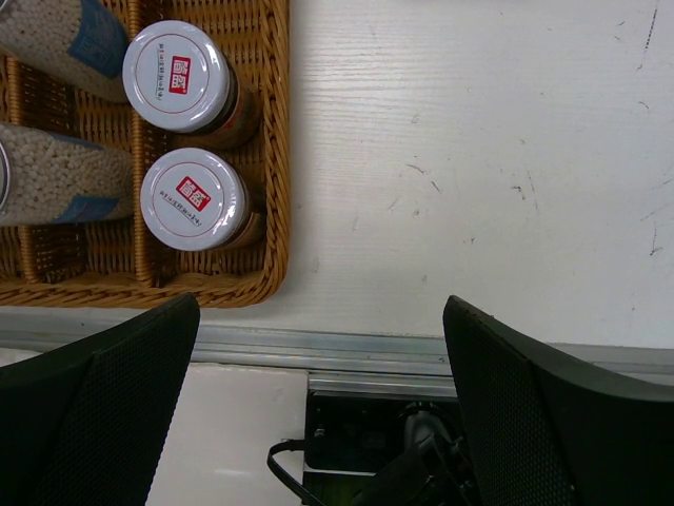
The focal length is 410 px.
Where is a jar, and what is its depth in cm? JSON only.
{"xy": [183, 86], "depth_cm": 23.8}
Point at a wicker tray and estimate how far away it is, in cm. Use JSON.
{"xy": [111, 264], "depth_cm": 35.3}
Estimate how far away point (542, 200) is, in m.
0.337
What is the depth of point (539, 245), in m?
0.341
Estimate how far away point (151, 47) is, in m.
0.237
